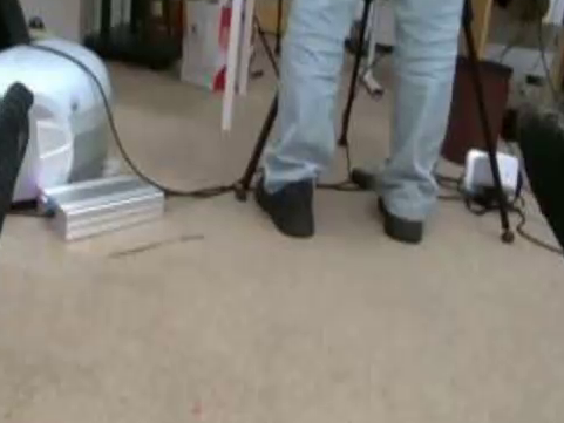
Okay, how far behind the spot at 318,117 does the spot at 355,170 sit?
roughly 0.41 m
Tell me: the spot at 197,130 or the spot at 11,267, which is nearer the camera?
the spot at 11,267
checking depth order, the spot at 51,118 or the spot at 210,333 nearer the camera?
the spot at 210,333
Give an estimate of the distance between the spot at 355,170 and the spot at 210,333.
roughly 0.81 m
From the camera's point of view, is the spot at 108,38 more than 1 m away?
yes
